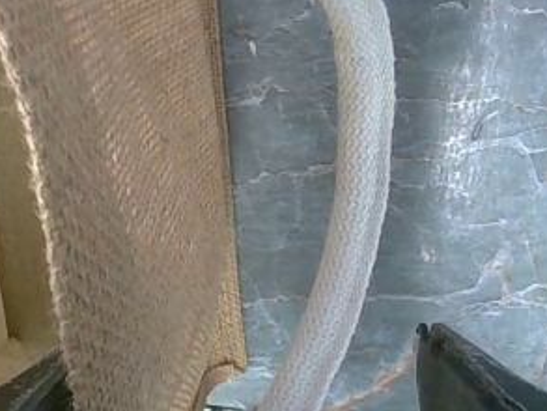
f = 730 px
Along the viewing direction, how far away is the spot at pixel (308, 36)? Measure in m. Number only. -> 0.322
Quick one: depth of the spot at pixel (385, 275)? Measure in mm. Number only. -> 359
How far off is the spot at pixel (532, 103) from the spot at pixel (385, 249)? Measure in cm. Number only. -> 9.4
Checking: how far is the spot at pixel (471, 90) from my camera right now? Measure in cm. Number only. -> 31.8
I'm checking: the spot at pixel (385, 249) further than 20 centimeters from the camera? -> Yep
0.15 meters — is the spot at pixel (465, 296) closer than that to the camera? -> Nope
